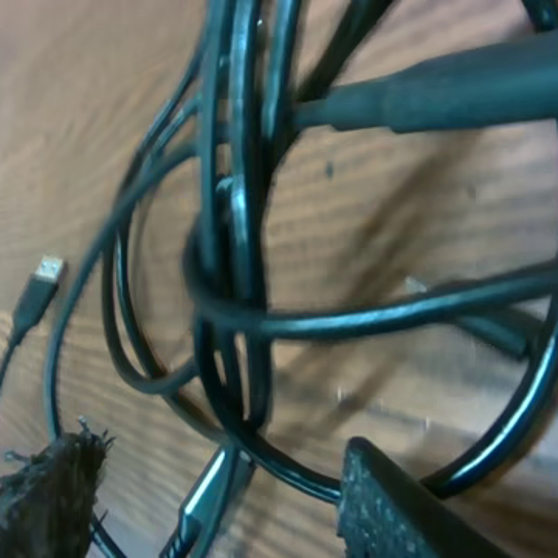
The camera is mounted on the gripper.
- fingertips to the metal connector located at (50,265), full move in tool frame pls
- Left 3.7 in; down 1.4 in; forward 6.9 in.
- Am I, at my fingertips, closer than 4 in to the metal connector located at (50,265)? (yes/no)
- No.
